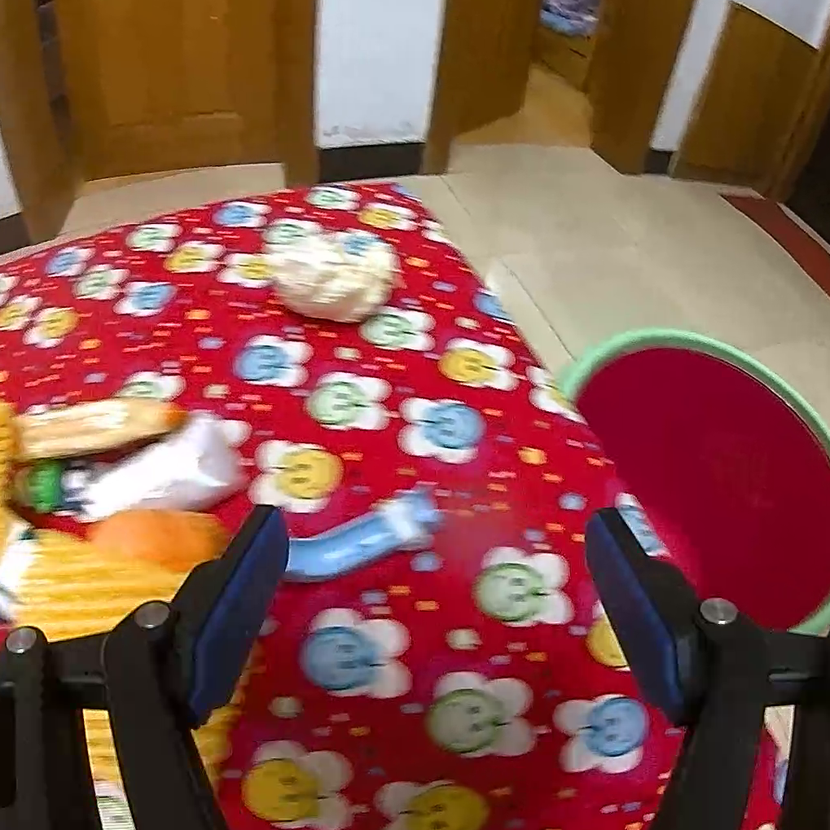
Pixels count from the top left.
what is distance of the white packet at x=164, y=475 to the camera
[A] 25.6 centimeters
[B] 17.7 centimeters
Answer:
B
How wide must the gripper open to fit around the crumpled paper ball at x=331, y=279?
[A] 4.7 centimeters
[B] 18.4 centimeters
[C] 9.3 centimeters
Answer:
A
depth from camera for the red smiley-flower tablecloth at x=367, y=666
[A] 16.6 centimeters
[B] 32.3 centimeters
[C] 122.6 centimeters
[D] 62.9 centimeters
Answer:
A
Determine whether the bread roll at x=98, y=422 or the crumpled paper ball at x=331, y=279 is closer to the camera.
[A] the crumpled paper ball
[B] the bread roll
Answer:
B
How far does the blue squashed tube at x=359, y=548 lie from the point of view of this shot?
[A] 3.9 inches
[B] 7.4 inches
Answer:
B
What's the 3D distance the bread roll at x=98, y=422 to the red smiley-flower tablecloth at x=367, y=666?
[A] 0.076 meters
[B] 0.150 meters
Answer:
B
